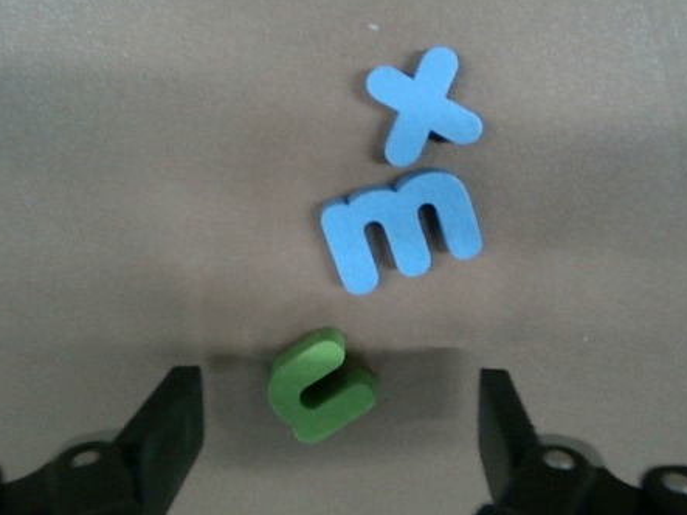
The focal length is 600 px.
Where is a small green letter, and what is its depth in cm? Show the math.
Location: (318, 397)
Opposite edges: (290, 347), (345, 423)
Size in pixels = √((345 - 290)² + (423 - 347)²) = 94 px
Real size ≈ 2.5 cm
Distance = focal length · real size / size in pixels = 600 · 2.5 / 94 = 16.0 cm
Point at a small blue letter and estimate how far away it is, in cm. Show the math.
Location: (388, 207)
Opposite edges: (387, 186), (416, 274)
Size in pixels = √((416 - 387)² + (274 - 186)²) = 93 px
Real size ≈ 2.3 cm
Distance = focal length · real size / size in pixels = 600 · 2.3 / 93 = 14.8 cm
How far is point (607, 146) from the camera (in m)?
0.154
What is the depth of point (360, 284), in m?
0.149
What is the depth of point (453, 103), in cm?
14.2
